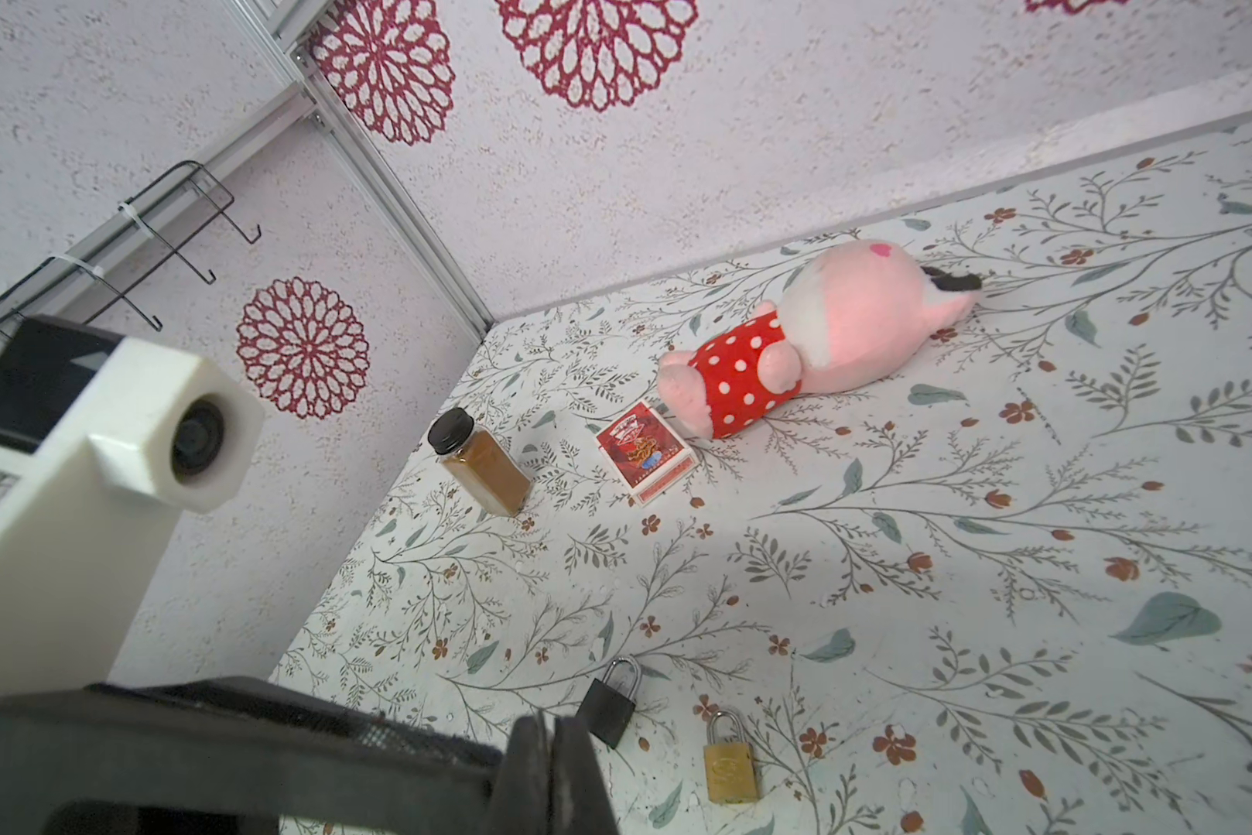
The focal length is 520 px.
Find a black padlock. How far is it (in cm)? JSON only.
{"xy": [606, 710], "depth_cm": 32.3}
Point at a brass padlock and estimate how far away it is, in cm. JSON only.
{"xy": [730, 756], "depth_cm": 27.3}
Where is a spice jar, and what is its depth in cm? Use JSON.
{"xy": [466, 450], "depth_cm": 45.9}
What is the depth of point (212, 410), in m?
0.123
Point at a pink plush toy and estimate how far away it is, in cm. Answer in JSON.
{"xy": [863, 304], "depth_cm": 32.5}
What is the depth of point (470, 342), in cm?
88.9
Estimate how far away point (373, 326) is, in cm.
75.1
